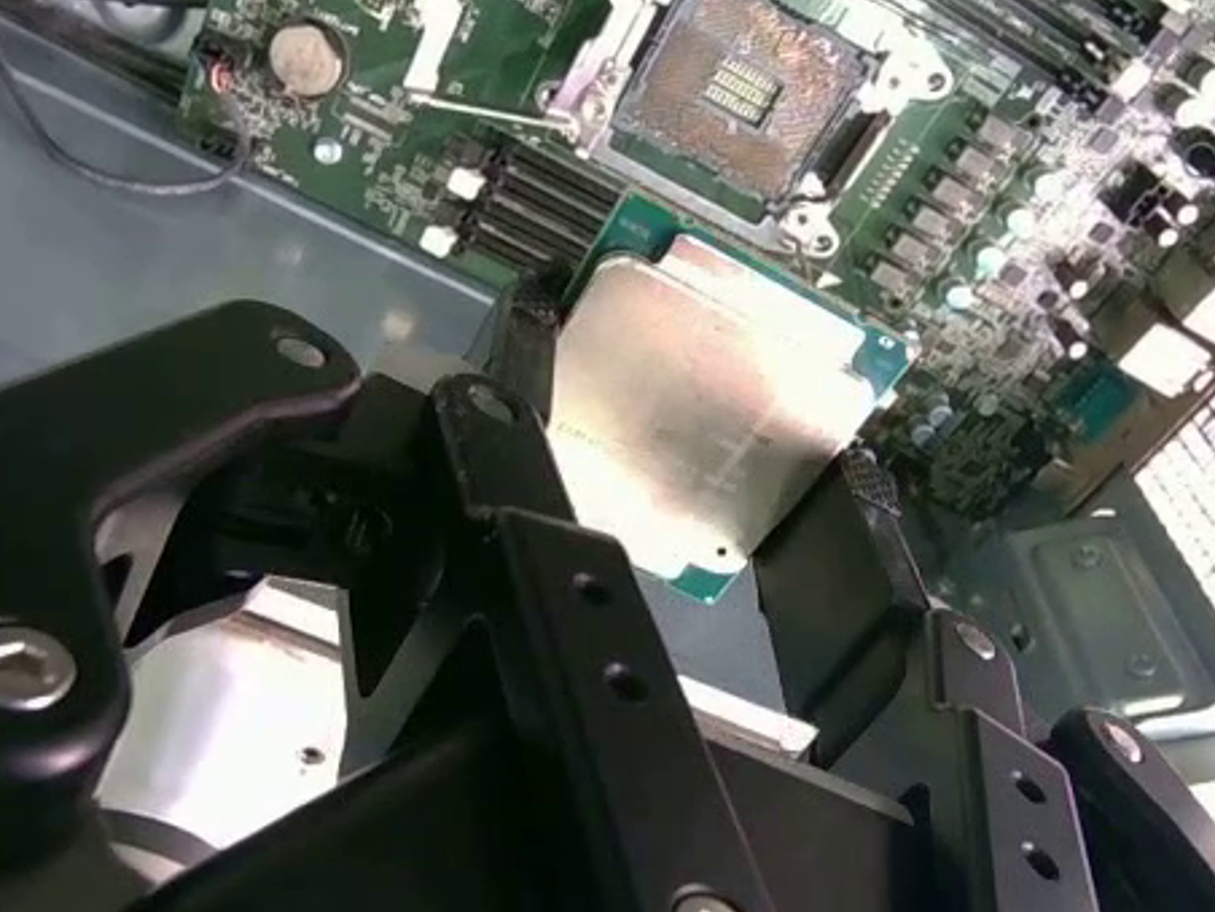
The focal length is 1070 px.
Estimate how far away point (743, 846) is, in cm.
7.1
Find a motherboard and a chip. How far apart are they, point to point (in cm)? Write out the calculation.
Motherboard: pixel (993, 90), depth: about 30.1 cm
Chip: pixel (743, 90), depth: about 30.1 cm
Offset across the image: about 7.1 cm
Depth offset = 30.1 - 30.1 = 0.0 cm
Distance = sqrt(offset across the image^2 + depth offset^2) = sqrt(7.1^2 + 0.0^2) = 7.1 cm
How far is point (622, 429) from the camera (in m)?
0.150
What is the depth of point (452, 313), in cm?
32.3
